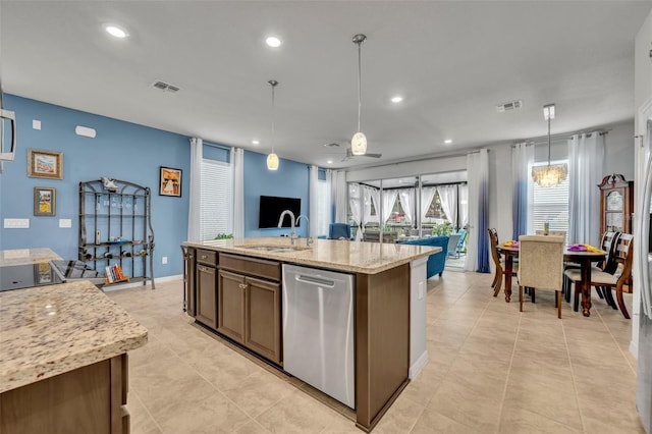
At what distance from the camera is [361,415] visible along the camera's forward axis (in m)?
1.62

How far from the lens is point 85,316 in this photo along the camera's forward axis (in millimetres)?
806

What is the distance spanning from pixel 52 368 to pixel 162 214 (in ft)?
16.4

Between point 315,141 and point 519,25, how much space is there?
3.79 metres

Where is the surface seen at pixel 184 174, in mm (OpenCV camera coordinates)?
(-2605, -781, 5266)

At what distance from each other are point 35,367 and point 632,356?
3710mm

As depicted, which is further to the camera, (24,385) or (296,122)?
(296,122)

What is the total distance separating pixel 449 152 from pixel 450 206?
1467mm

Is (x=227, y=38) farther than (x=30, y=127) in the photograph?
No

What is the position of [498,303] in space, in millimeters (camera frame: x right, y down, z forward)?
(2326, 1160, 3842)

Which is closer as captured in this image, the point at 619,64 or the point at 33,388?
the point at 33,388

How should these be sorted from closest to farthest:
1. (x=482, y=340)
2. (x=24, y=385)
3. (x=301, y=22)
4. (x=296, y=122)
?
(x=24, y=385) → (x=301, y=22) → (x=482, y=340) → (x=296, y=122)

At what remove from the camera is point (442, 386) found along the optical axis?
6.55ft

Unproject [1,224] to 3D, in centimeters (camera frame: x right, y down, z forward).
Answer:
(-400, 9, 351)

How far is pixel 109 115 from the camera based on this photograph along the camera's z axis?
4246mm

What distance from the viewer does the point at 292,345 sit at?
2.01 metres

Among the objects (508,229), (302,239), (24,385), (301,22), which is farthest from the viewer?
(508,229)

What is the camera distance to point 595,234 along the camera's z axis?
4840 millimetres

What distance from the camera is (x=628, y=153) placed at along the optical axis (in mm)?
4660

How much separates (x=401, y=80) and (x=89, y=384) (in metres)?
3.41

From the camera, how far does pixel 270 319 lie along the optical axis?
215cm

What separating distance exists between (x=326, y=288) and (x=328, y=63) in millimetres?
2207

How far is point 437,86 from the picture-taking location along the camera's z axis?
129 inches
